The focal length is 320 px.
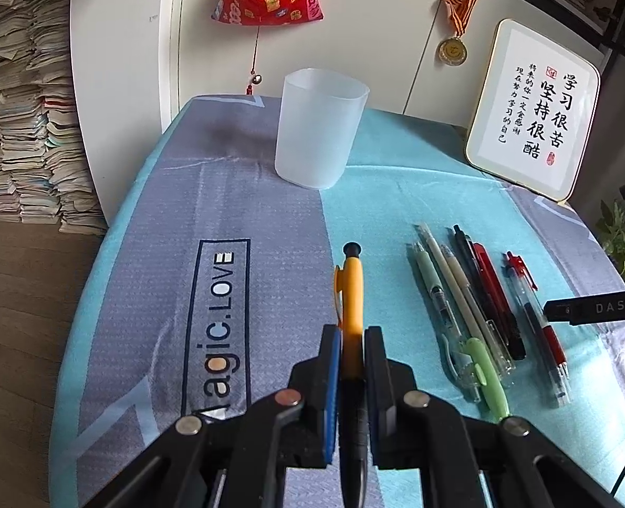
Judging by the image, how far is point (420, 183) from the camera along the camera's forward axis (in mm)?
334

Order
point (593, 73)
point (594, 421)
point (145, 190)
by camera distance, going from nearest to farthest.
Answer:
point (594, 421) < point (145, 190) < point (593, 73)

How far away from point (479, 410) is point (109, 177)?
0.869 meters

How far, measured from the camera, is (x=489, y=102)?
352 millimetres

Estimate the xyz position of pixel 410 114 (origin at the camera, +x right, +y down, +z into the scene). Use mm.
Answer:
(222, -328, 679)

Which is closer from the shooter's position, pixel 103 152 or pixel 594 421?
pixel 594 421

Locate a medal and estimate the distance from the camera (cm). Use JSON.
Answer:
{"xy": [452, 49], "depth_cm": 53.9}

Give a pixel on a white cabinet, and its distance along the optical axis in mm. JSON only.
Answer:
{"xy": [134, 43], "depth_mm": 462}

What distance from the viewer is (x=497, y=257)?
273mm

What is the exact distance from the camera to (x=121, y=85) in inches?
20.66

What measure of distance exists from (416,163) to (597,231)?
1.634 ft

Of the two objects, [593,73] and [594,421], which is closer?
[594,421]

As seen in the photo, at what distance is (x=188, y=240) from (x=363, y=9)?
57.1 centimetres

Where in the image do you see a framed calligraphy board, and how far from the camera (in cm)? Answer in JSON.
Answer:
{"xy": [533, 114], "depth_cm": 34.2}

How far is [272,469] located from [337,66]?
27.40 inches

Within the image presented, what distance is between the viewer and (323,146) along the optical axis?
0.266 meters

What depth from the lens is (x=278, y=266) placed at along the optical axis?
0.755ft

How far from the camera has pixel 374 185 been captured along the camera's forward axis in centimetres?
31.9

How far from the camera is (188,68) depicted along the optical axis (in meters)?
0.576

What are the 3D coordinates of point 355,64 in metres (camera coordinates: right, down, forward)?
(0.079, -0.399, 0.590)
